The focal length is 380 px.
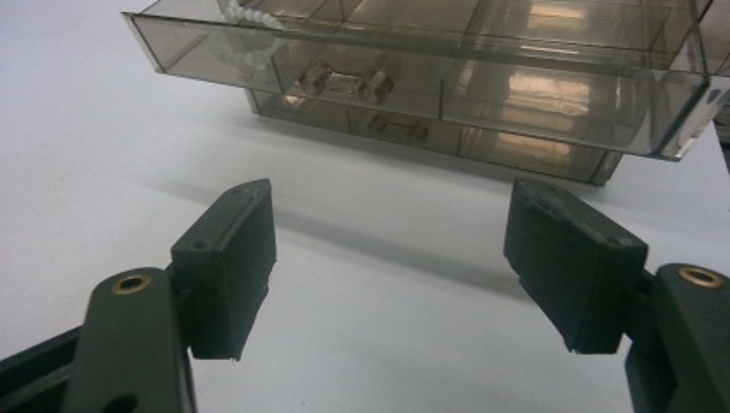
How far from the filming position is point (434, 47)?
0.404ft

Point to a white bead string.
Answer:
(250, 38)

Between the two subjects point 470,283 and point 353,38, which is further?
point 470,283

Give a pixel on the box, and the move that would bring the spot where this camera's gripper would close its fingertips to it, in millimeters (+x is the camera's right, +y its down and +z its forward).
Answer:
[482,88], offset (32, -47, 17)

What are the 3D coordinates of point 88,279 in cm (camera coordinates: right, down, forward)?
(-14.5, 3.9, 19.6)

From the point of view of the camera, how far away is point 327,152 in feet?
0.800

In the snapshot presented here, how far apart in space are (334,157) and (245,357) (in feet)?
0.422

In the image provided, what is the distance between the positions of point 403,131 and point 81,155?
0.230 m

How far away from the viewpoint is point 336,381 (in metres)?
0.153

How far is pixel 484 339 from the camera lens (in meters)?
0.158

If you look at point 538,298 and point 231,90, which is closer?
point 538,298

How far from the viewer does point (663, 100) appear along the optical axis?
0.112 metres

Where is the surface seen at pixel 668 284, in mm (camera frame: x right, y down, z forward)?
(52, 13, 63)

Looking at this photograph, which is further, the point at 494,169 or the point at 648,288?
the point at 494,169

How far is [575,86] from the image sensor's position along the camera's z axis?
0.118m

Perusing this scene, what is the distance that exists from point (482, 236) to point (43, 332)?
0.219 metres

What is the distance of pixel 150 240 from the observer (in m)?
0.209

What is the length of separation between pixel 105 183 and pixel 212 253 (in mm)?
227

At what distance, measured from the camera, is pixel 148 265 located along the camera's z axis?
0.198 m
